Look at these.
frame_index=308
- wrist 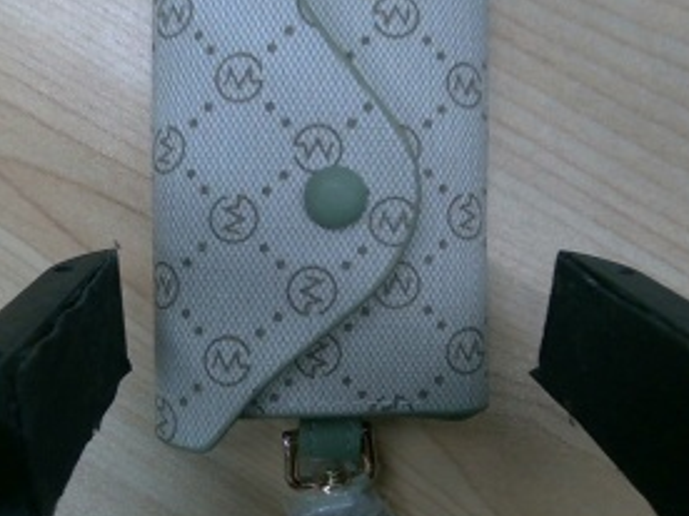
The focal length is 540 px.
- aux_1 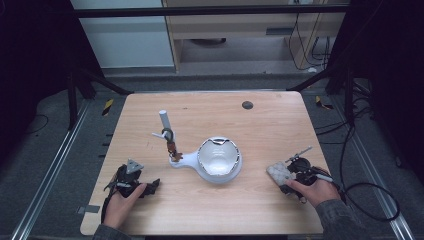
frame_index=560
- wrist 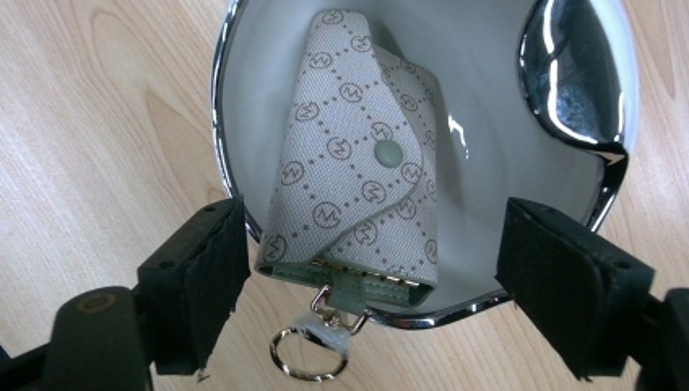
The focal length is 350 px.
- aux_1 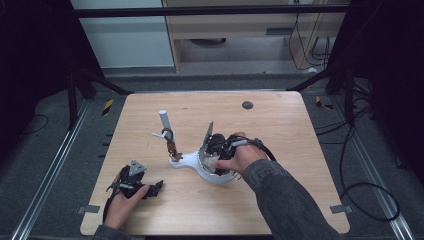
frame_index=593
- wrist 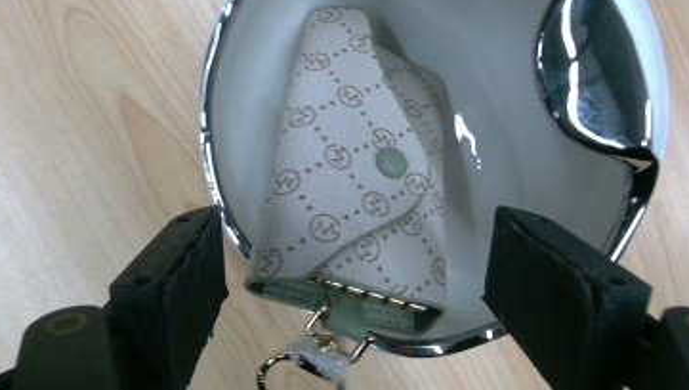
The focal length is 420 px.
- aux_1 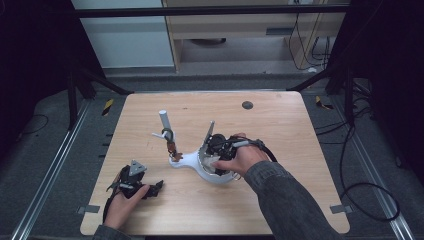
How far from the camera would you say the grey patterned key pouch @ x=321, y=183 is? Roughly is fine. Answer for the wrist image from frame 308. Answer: 98 mm
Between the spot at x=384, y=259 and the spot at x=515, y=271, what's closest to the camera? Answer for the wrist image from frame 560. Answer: the spot at x=515, y=271
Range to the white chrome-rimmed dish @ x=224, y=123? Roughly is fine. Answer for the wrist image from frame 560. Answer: 119 mm
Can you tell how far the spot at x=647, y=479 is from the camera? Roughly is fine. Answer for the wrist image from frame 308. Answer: 75 mm
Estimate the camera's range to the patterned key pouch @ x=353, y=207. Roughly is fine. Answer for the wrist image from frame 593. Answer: 120 mm
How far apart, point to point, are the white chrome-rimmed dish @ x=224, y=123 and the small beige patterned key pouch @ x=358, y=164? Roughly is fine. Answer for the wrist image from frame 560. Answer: 47 mm
